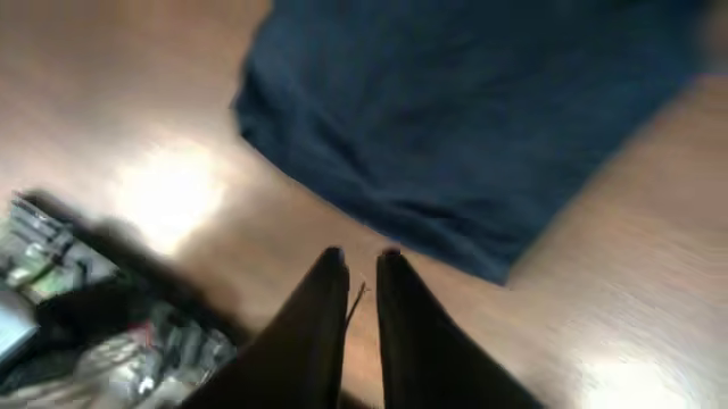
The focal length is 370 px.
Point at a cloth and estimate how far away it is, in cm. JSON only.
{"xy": [444, 109], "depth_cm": 26.3}
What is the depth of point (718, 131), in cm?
23.1
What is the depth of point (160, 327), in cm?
36.5
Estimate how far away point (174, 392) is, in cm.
38.0
